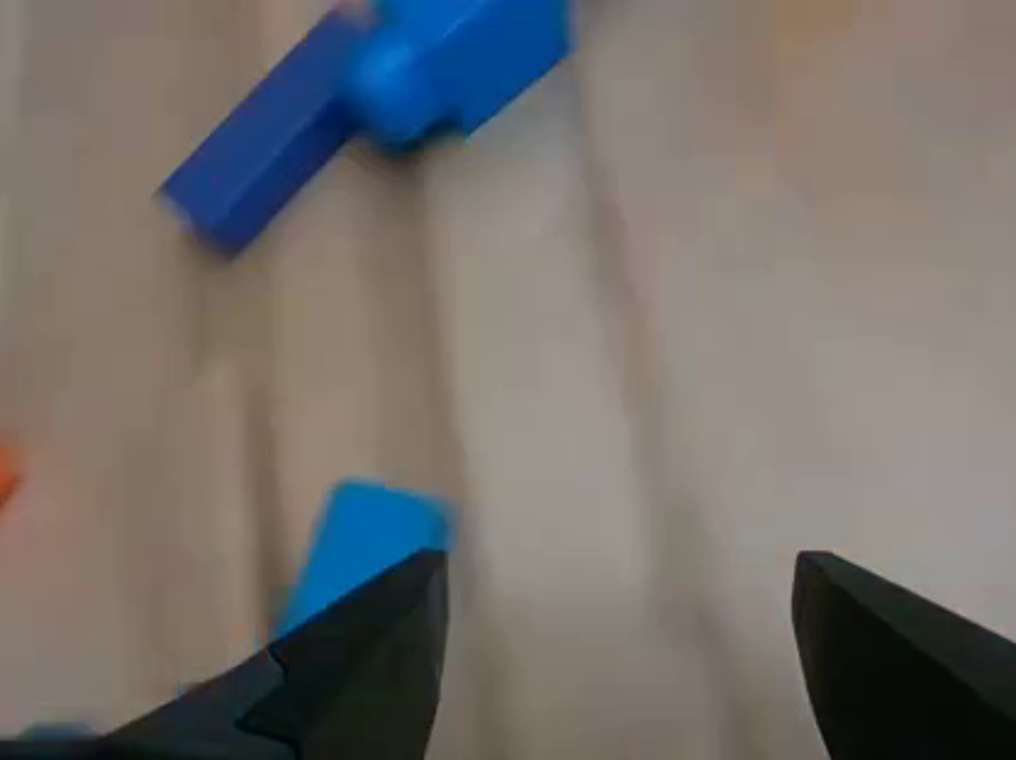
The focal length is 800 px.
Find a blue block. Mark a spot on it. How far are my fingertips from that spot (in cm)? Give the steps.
Where the fingertips would meet: at (625, 578), depth ≈ 10.9 cm
Blue block: at (288, 125), depth ≈ 21.1 cm
Forward = object depth − fingertip depth = 21.1 − 10.9 = 10.2 cm
Right of the fingertips ≈ -8.0 cm
Down from the fingertips ≈ -10.3 cm
Distance = √(forward² + right² + down²) = √(10.2² + (-8.0)² + (-10.3)²) = 16.6 cm
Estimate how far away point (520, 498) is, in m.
0.180
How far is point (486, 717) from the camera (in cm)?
16.5
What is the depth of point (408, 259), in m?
0.209
